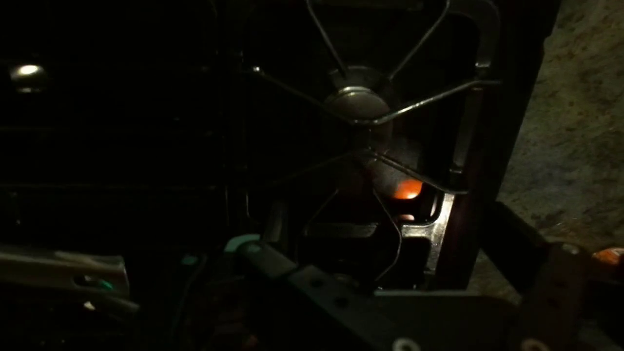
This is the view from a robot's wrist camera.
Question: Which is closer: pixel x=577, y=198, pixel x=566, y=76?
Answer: Pixel x=566, y=76

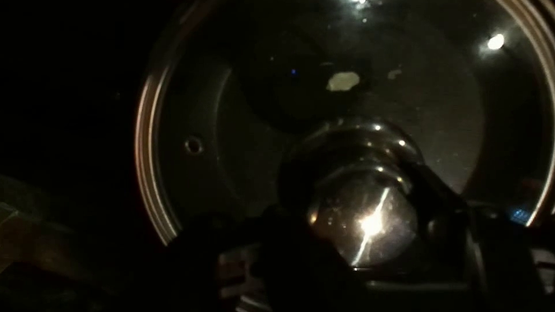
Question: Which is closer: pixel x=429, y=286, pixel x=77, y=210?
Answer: Pixel x=429, y=286

